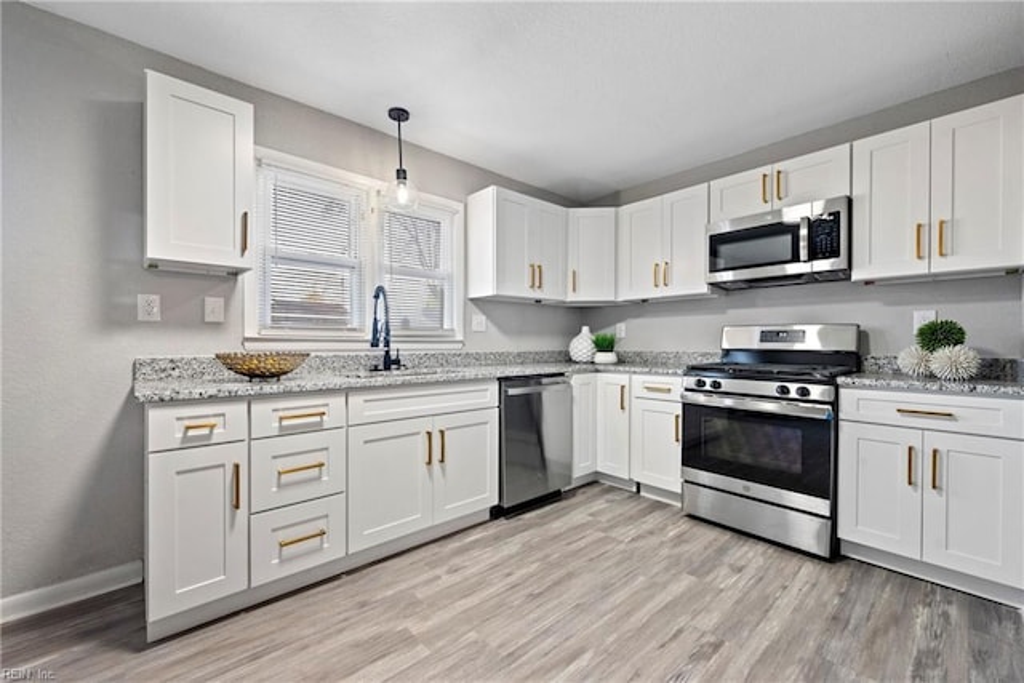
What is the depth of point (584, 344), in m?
3.887
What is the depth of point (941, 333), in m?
2.266
